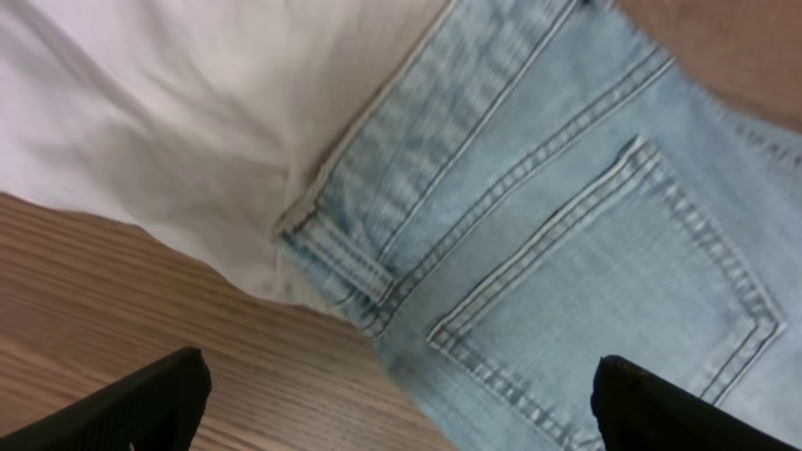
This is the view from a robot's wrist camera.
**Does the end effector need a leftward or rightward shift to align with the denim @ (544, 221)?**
Right.

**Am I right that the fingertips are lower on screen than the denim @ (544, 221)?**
Yes.

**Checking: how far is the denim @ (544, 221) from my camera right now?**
About 19.0 centimeters.

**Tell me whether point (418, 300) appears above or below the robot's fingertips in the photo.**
Above.

